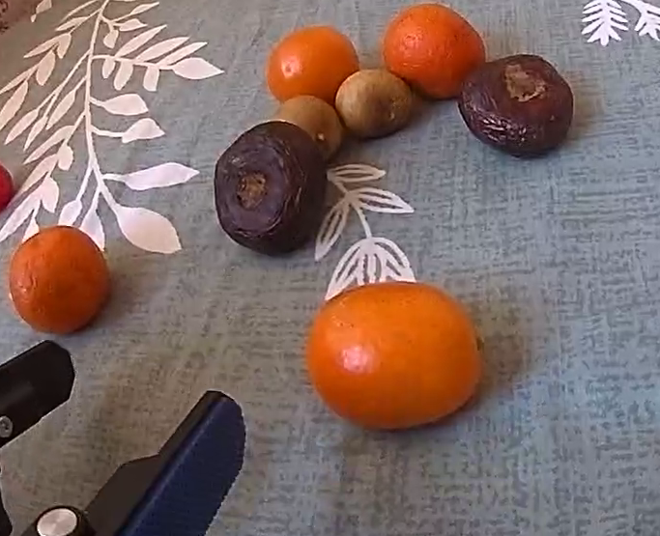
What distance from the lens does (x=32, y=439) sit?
0.581ft

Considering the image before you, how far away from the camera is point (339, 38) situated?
22.3cm

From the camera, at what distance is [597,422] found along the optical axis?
12.5cm

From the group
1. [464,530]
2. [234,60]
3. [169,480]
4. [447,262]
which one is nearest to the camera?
[169,480]

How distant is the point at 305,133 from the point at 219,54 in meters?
0.14

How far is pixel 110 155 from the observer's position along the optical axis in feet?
0.90

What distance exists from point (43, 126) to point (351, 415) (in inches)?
11.36

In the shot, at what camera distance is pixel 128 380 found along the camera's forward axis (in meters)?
0.18

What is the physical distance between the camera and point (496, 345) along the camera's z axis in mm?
148

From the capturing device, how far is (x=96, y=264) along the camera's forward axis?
200 mm

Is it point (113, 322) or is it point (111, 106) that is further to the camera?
point (111, 106)

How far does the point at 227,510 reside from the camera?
5.56 inches

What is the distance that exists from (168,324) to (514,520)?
4.87 inches

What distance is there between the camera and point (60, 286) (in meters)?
0.19

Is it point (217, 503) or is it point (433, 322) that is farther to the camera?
point (433, 322)

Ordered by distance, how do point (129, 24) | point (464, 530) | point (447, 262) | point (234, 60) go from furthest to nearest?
point (129, 24), point (234, 60), point (447, 262), point (464, 530)

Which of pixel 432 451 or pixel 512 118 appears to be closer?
pixel 432 451

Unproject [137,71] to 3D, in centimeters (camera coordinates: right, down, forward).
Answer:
(-11.9, -11.2, 33.0)

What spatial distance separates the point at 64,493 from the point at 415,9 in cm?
20.6

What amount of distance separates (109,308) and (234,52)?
16.3 centimetres

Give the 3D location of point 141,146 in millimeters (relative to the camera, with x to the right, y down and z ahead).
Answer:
(-91, -55, 269)

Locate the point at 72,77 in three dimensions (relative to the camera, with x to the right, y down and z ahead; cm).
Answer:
(-17.7, -11.9, 35.7)
